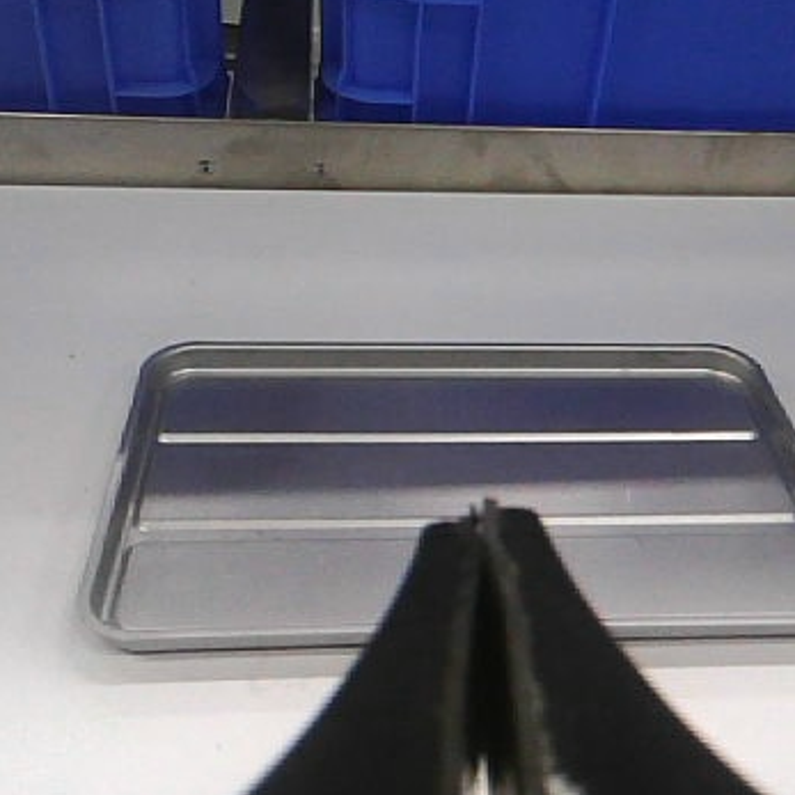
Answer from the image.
How far from the tips of my gripper is the metal tray located at [282, 468]?
28.1 centimeters

